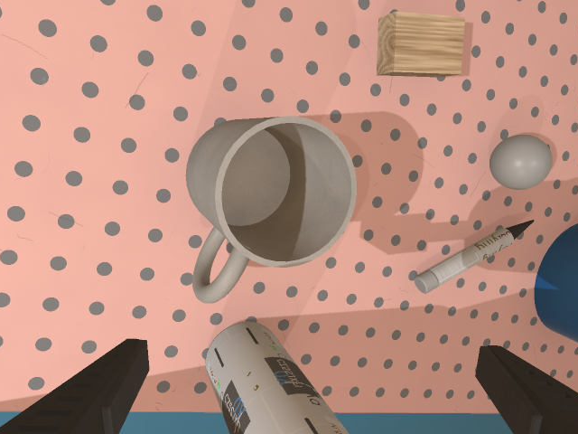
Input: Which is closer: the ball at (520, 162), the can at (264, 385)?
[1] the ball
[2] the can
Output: 2
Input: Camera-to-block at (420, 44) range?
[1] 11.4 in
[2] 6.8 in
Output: 1
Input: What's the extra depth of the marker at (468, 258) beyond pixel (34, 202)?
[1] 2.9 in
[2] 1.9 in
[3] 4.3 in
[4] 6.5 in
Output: 3
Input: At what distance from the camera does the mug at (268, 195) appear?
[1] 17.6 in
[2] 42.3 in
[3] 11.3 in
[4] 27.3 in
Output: 3
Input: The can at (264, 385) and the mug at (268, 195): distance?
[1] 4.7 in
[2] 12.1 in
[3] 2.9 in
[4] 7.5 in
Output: 1
